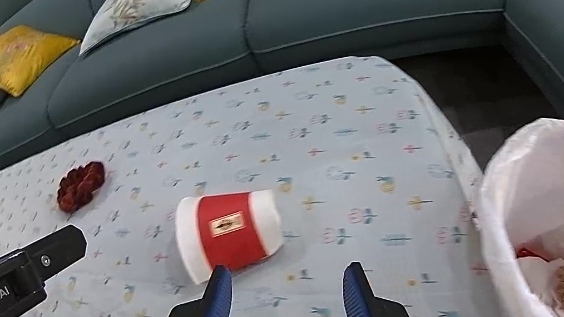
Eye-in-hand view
What width must the gripper clear to close on the red paper cup? About 0.090 meters
Tell me the distance from the viewpoint to the red paper cup. About 0.279 meters
